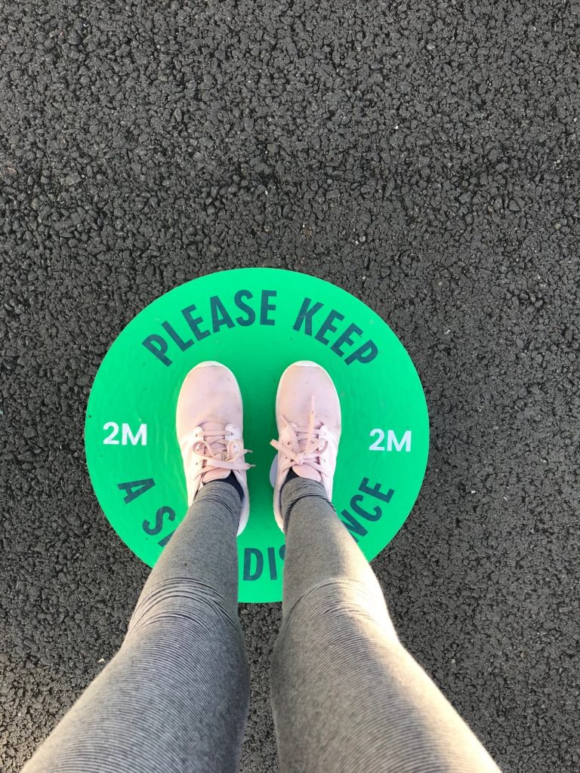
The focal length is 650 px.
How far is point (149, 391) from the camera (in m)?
0.954
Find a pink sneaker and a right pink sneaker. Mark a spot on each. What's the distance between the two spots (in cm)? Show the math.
Pink sneaker: at (213, 429), depth ≈ 92.7 cm
Right pink sneaker: at (304, 428), depth ≈ 93.6 cm
Offset in the image plane ≈ 13.2 cm
Depth offset = 93.6 − 92.7 = 0.9 cm
Distance = √(offset in the image plane² + depth offset²) = √(13.2² + 0.9²) = 13.2 cm
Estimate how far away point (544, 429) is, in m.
0.984
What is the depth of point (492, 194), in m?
0.967
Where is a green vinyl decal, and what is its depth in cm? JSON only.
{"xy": [257, 361], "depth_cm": 96.6}
